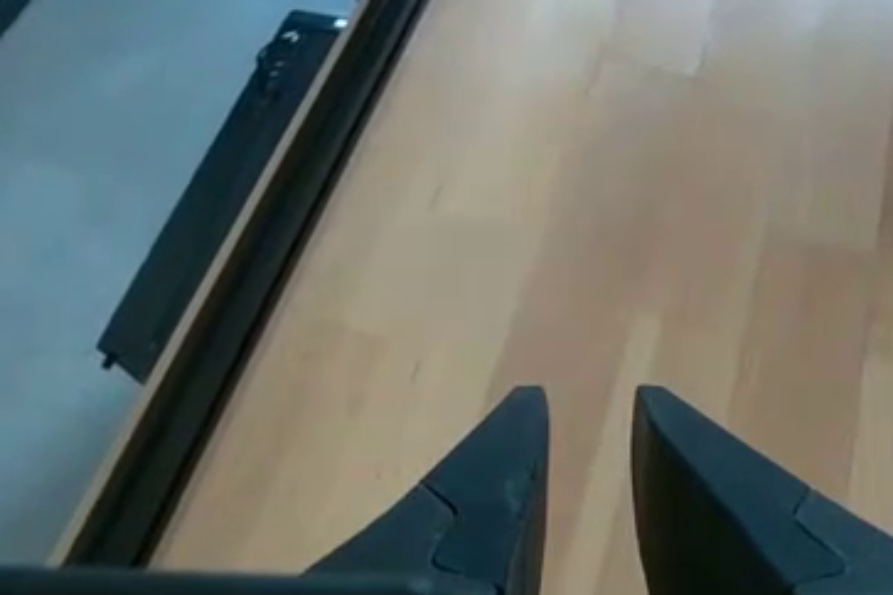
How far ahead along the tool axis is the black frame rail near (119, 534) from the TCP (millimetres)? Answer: around 141 mm
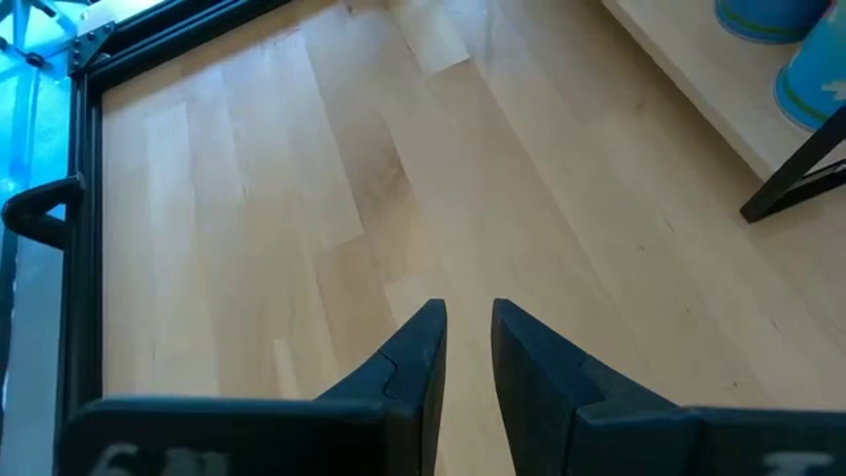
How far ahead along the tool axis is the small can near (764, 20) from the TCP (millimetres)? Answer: around 196 mm
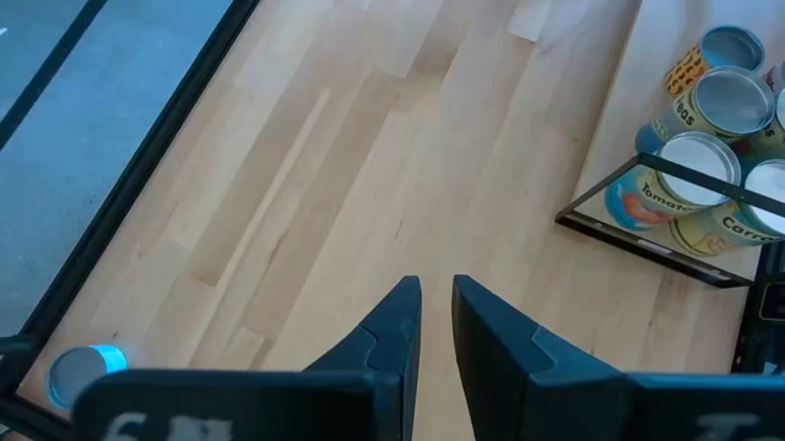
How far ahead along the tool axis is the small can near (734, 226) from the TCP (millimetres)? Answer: around 229 mm
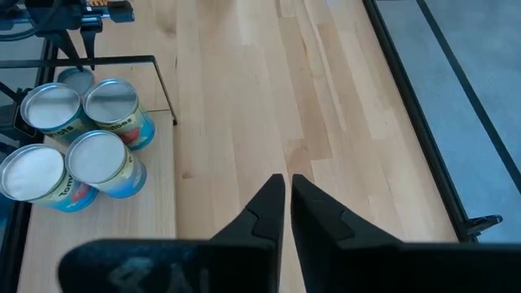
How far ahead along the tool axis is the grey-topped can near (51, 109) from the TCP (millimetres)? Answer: around 235 mm
